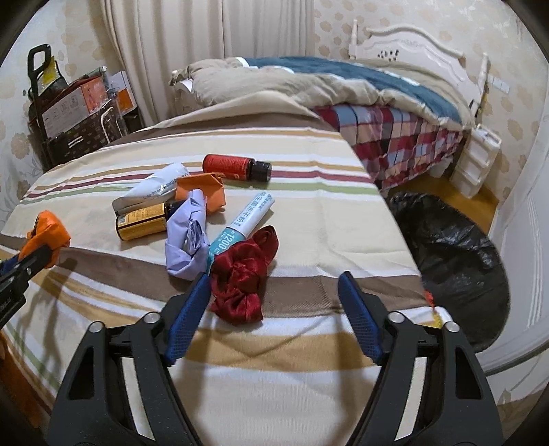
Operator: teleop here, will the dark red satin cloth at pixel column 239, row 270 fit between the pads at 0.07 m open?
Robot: Yes
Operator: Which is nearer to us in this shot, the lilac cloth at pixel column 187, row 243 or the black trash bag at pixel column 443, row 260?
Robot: lilac cloth
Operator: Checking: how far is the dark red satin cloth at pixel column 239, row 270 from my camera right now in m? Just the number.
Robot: 0.117
